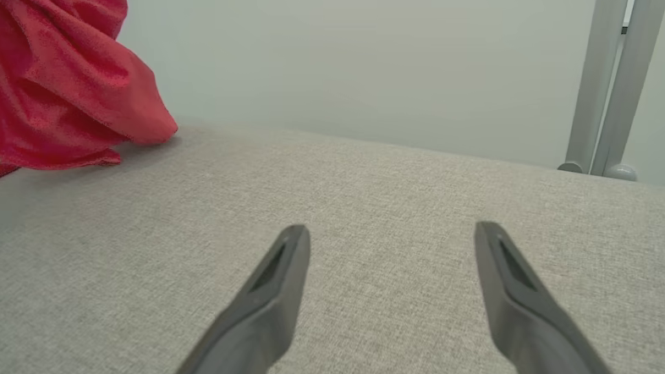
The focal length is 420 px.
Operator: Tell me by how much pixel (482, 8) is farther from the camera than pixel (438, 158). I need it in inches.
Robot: 7.4 in, approximately.
